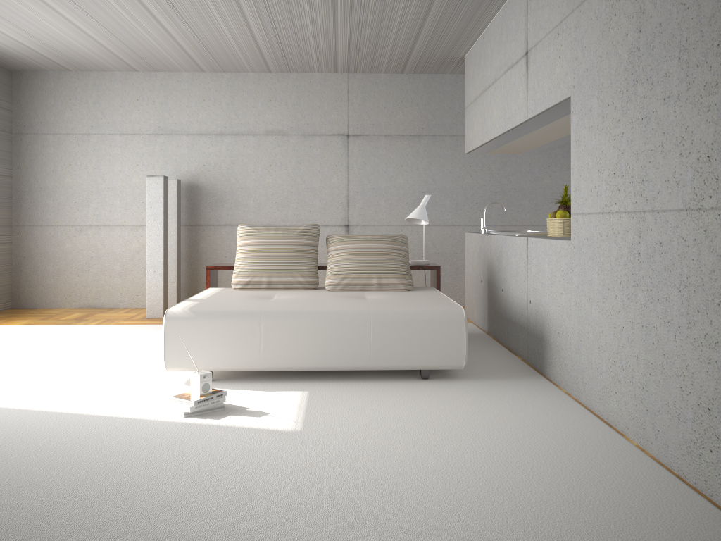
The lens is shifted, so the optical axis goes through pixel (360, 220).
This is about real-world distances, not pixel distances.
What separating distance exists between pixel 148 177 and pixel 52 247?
79.4 inches

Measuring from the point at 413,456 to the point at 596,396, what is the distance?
1.32 meters

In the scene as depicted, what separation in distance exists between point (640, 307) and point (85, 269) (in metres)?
7.20

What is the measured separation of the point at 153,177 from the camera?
24.1 ft

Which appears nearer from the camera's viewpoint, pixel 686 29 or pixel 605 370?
pixel 686 29

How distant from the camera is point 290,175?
8356 millimetres

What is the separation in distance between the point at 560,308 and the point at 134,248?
5935mm

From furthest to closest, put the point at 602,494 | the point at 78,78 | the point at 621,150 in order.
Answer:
the point at 78,78 → the point at 621,150 → the point at 602,494

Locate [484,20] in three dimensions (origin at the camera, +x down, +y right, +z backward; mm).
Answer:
(-1992, 1239, -6204)

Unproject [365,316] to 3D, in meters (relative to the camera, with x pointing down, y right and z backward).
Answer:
(0.68, 0.04, -4.40)

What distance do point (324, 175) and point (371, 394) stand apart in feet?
15.3

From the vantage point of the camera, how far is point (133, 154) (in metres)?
8.29

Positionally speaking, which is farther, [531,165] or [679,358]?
[531,165]

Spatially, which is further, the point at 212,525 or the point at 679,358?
the point at 679,358

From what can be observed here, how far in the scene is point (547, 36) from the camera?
455 cm

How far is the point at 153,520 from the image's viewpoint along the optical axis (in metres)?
2.36

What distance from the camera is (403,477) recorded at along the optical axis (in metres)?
2.76

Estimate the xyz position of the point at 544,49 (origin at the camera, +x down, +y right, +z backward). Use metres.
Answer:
(-1.27, 1.36, -4.61)

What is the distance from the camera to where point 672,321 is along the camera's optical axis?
2.84 metres

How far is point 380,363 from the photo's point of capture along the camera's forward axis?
439cm

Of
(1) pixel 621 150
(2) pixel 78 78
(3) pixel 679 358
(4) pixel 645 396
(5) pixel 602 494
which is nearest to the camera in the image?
(5) pixel 602 494

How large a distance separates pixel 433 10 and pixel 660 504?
4.67 m

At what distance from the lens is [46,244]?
824 cm
